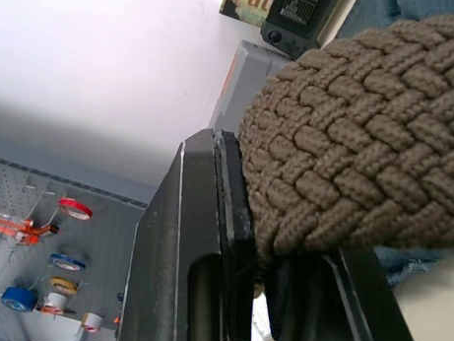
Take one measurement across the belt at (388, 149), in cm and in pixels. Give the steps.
Physical span ≈ 3.6 cm
Endpoints: (383, 28), (393, 246)
Span in pixels = √((393 - 383)² + (246 - 28)²) = 218 px
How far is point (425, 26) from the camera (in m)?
0.065
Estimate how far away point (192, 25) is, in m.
0.742
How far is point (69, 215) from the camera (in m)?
1.100
